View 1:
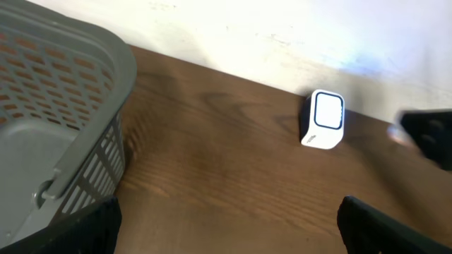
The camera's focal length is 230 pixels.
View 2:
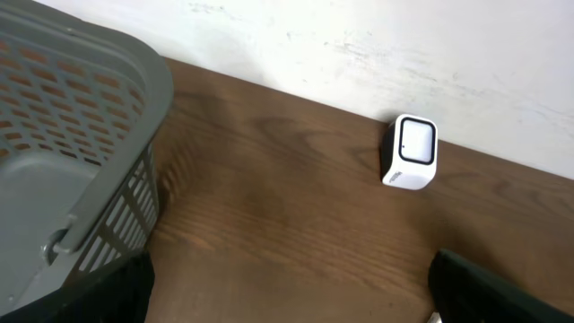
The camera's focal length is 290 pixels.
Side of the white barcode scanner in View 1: right.
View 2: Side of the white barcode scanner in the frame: right.
